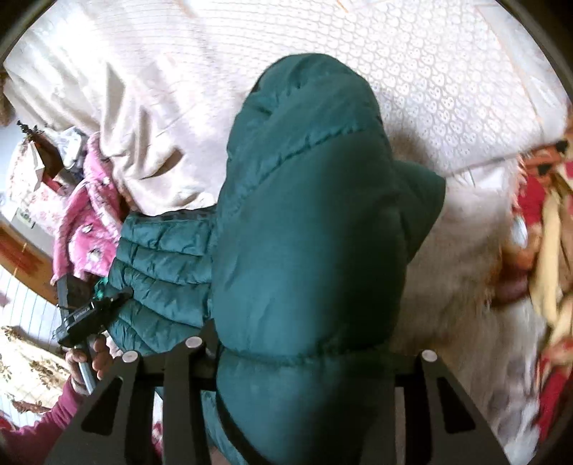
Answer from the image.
- the pink garment at (89, 214) camera distance: 0.581 meters
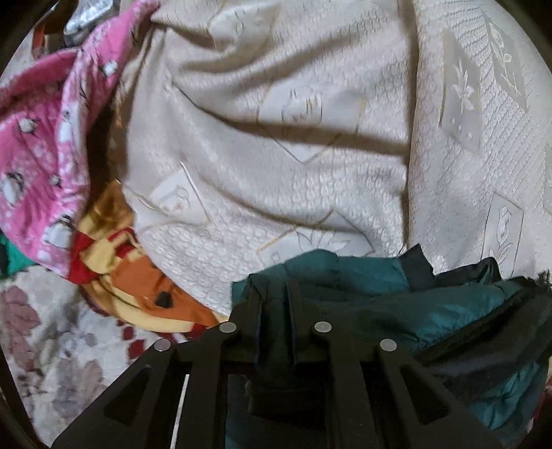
- the cream embossed bedspread at (276, 138) camera distance: 0.254 meters
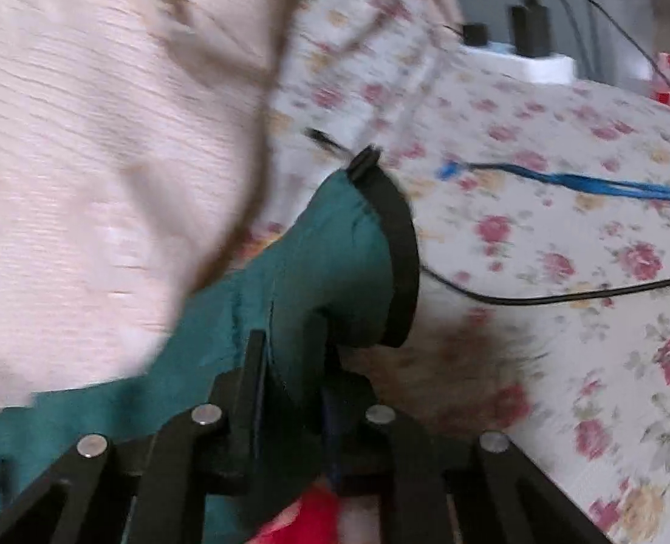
- the jacket sleeve at (333, 269) camera distance: 0.109 meters
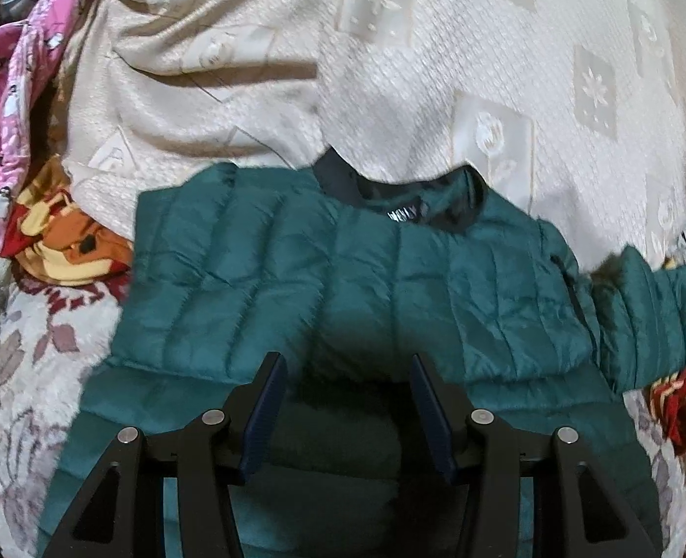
- the cream patterned blanket at (448, 74) camera distance: 0.256 meters
